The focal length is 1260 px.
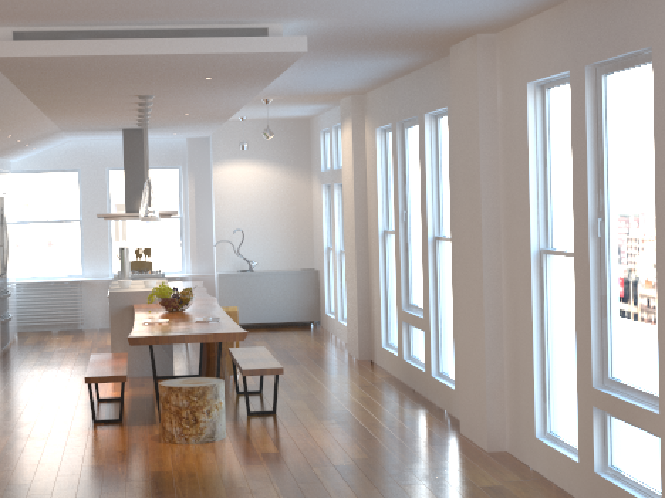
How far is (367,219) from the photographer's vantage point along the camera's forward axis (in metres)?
12.8

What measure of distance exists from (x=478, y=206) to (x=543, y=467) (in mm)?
1757

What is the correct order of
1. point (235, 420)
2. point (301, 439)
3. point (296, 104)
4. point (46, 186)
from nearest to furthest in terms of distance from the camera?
1. point (301, 439)
2. point (235, 420)
3. point (296, 104)
4. point (46, 186)

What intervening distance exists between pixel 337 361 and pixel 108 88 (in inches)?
187

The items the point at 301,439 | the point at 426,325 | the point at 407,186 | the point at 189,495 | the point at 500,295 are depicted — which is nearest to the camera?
the point at 189,495

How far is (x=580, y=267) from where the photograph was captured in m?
6.76

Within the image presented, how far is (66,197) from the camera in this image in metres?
16.9

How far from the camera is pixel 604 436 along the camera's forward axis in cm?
665

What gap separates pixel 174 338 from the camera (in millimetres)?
9255

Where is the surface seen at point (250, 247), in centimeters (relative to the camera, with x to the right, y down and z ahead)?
(-108, -2, 1659)

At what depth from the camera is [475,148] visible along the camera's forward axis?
8.25 m

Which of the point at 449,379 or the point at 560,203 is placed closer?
the point at 560,203

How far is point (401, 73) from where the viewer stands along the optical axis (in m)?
10.6

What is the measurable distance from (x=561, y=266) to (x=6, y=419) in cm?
488

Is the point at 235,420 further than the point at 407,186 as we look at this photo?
No

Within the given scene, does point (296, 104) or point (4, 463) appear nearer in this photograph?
point (4, 463)

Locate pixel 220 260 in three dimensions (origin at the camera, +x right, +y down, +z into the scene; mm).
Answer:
(-1470, 149, 16543)

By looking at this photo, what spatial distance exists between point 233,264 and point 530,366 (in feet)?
30.4

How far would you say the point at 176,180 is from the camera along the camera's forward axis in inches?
673

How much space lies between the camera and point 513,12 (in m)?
7.16

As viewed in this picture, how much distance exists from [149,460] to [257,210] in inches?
338

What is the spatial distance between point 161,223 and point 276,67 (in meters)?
9.29

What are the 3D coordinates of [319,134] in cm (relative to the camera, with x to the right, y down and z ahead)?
(-17, -145, 1590)
